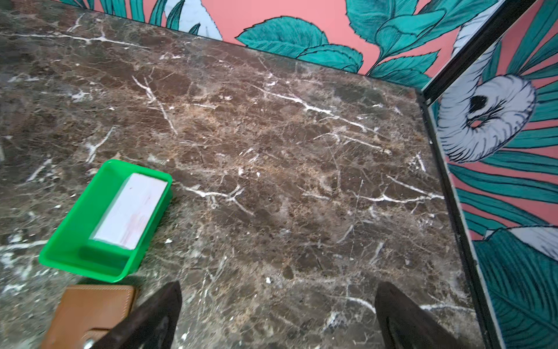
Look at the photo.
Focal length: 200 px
My fingers vs the cards: how far apart, left to right? Give it in m. Use signs: + is right. Answer: -0.180
left/right distance from the fingertips to the tan card holder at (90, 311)
Give it in m. Use signs: + is right. Answer: -0.211
If the hand keeps moving straight where it points, how far until the fingertips are level with the tan card holder? Give it in m. Answer: 0.077
